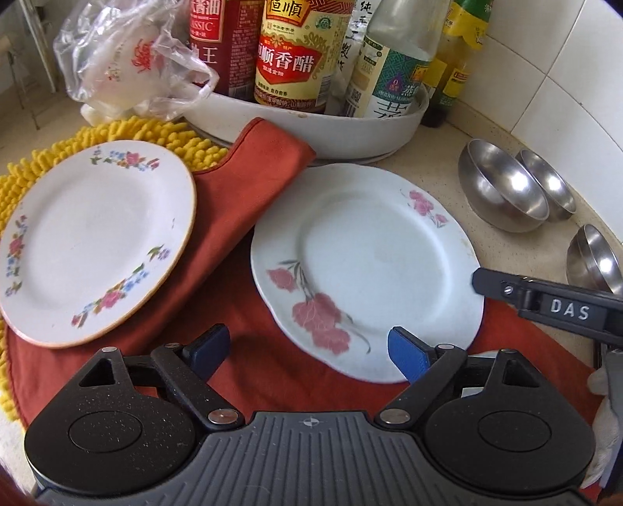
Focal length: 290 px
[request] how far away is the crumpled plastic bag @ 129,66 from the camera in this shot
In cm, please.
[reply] 17.9 cm
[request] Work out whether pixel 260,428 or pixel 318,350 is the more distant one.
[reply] pixel 318,350
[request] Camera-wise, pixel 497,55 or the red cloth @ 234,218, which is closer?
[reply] the red cloth @ 234,218
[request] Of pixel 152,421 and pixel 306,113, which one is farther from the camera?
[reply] pixel 306,113
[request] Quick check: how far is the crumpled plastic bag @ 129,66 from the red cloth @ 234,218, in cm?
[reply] 19.0 cm
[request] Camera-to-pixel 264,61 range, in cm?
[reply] 17.9 cm
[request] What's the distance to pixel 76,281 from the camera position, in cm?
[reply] 14.0 cm
